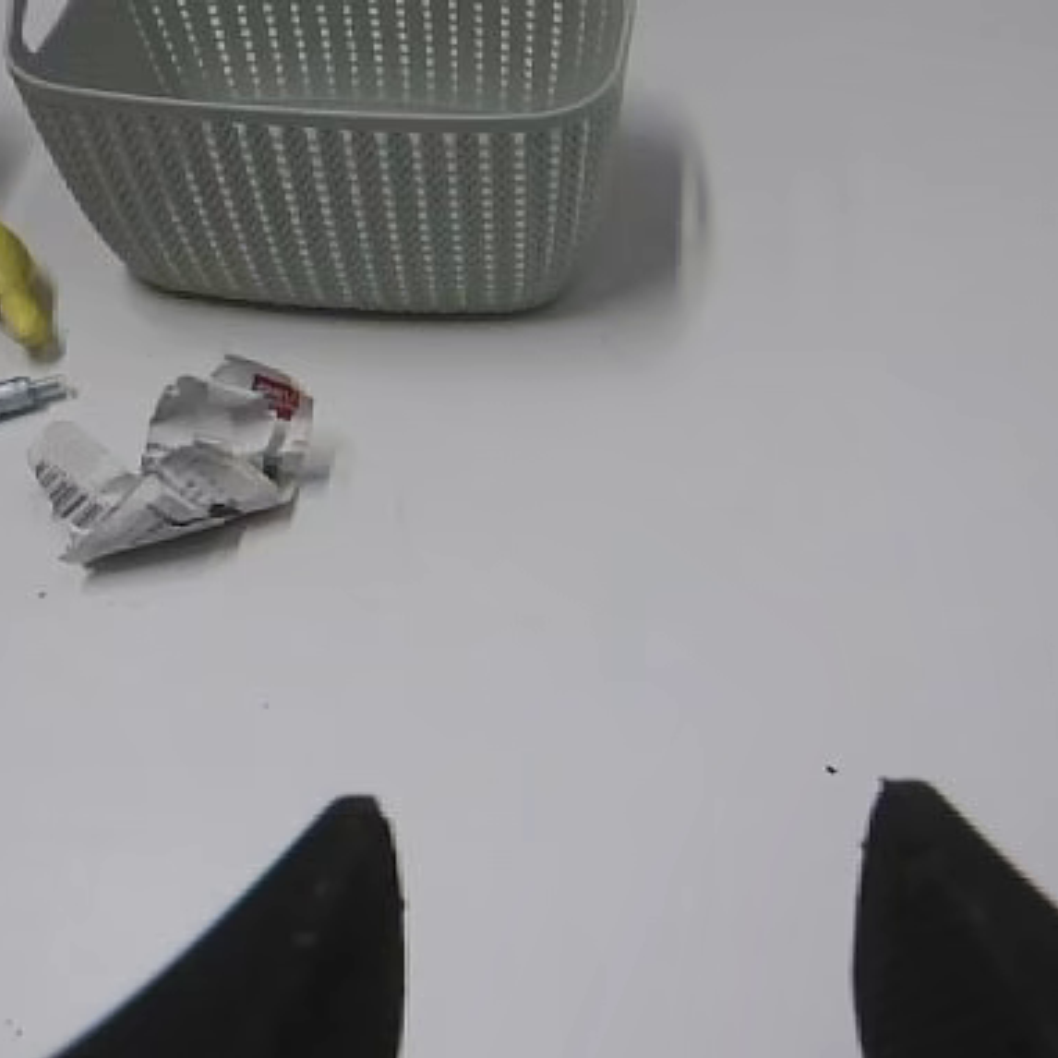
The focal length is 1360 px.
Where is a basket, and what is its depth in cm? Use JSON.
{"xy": [328, 153], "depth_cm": 44.0}
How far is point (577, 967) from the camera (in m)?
0.350
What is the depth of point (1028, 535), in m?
0.443
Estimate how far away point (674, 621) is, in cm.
41.9
